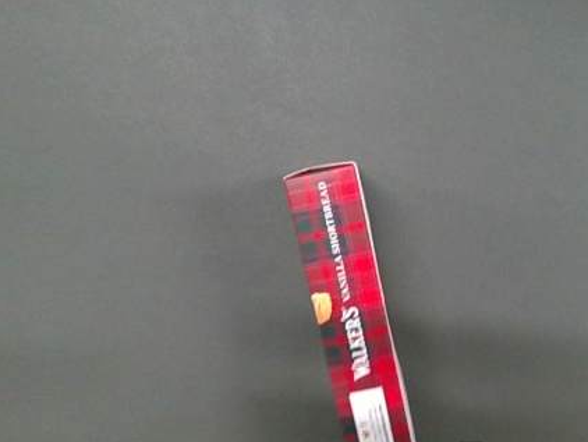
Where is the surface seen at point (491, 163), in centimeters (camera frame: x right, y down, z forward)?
(14.3, -4.1, 38.6)

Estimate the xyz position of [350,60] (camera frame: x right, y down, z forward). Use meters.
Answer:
(0.040, -0.112, 0.390)

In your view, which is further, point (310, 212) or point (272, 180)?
point (272, 180)

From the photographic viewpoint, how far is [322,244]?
11.85 inches

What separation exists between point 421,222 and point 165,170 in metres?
0.191

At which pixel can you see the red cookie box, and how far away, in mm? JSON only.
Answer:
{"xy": [353, 339], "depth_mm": 305}

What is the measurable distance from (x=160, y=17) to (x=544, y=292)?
1.117 feet

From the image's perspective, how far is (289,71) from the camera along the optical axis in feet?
1.294

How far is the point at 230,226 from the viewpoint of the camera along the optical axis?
1.334 feet

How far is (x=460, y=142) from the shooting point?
387 millimetres

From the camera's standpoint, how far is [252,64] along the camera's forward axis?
396 mm

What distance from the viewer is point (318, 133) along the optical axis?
39.6cm

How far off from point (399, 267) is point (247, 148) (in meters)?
0.141

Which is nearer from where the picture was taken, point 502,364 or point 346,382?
point 346,382

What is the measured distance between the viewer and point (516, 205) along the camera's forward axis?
0.387 m

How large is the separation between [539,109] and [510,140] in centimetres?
2.9

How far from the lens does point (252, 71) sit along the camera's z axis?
0.397 metres
